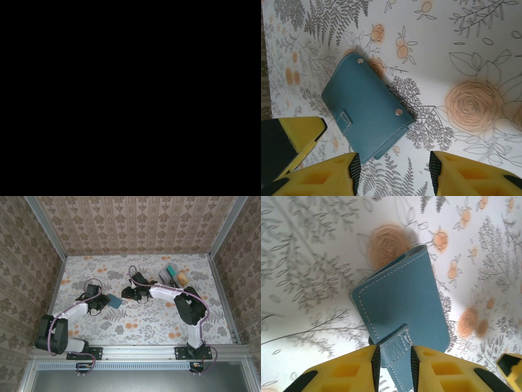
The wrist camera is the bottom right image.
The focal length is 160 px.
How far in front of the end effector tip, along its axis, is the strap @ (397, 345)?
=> 1.7 cm
